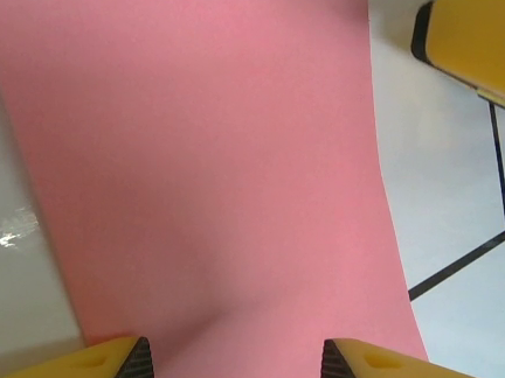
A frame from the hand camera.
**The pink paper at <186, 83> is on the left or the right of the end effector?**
left

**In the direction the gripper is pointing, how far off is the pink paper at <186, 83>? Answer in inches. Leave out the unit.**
1.3

